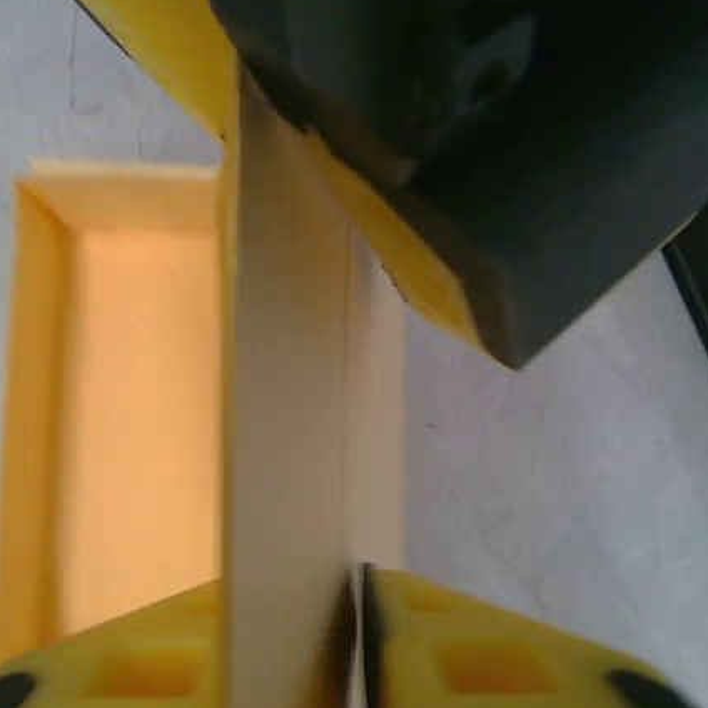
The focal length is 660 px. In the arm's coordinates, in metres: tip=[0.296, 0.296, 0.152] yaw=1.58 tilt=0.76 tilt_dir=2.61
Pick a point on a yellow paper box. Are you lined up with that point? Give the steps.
Yellow paper box: pixel (141, 406)
Where the gripper would land if lowered vertically: (319, 605)
Offset right in the image ≈ -0.002 m
Offset up in the image ≈ 0.040 m
Image right, in the arm's axes = (cos(yaw), sin(yaw)) = (cos(1.58), sin(1.58)) = (-0.009, 1.000)
Image up, in the arm's axes = (-sin(yaw), cos(yaw)) = (-1.000, -0.009)
Move = offset right × image right + offset up × image up = -0.002 × (-0.009, 1.000) + 0.040 × (-1.000, -0.009) = (-0.040, -0.002) m
Target = tip + move = (0.296, 0.296) + (-0.040, -0.002) = (0.256, 0.294) m
Distance to move = √((-0.040)² + (-0.002)²) = 0.040 m
Lined up (within 0.02 m)? 0.040 ≥ 0.02, so no
